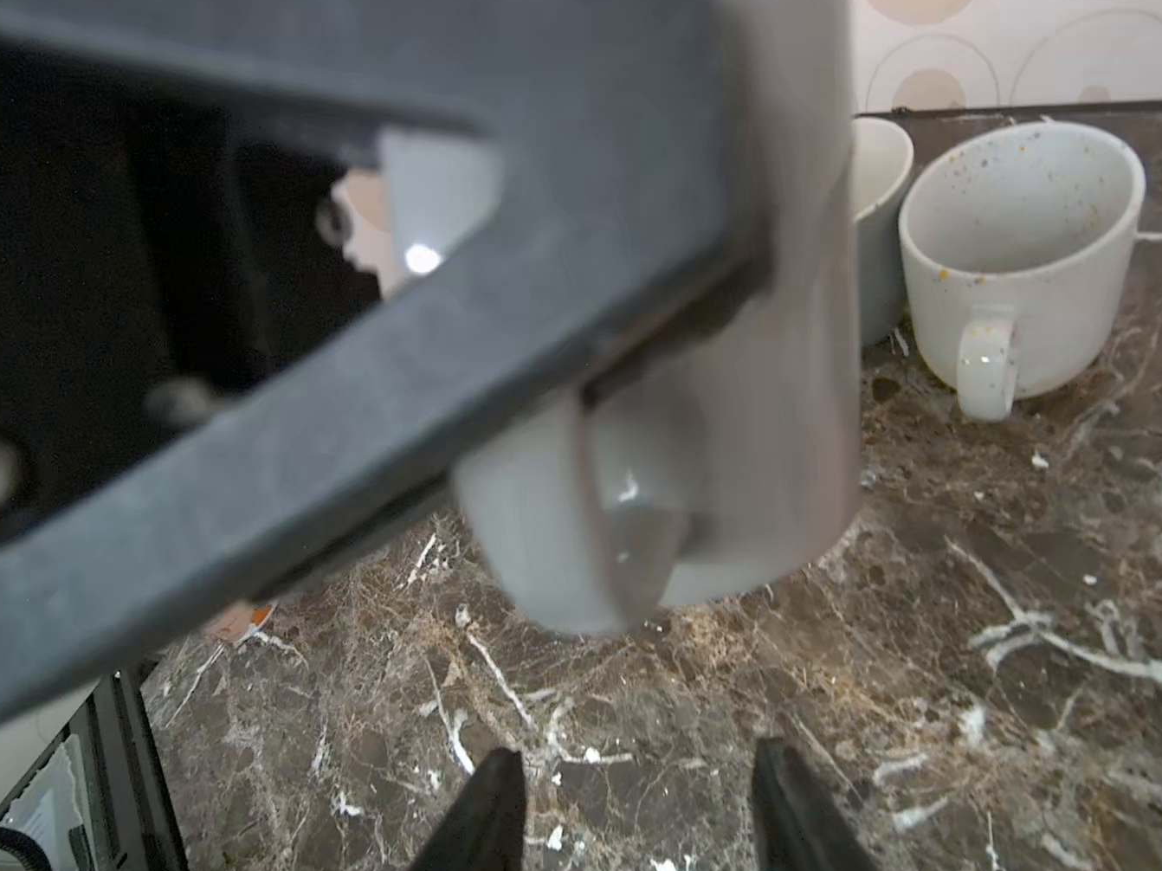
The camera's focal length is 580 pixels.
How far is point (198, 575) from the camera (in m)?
0.04
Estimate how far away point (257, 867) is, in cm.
37.0
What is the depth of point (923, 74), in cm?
46.3
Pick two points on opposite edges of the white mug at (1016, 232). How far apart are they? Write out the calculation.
Actual size ≈ 13.5 cm
Endpoints: (977, 419), (1039, 122)
Size in pixels = sqrt((1039 - 977)^2 + (419 - 122)^2) = 303 px
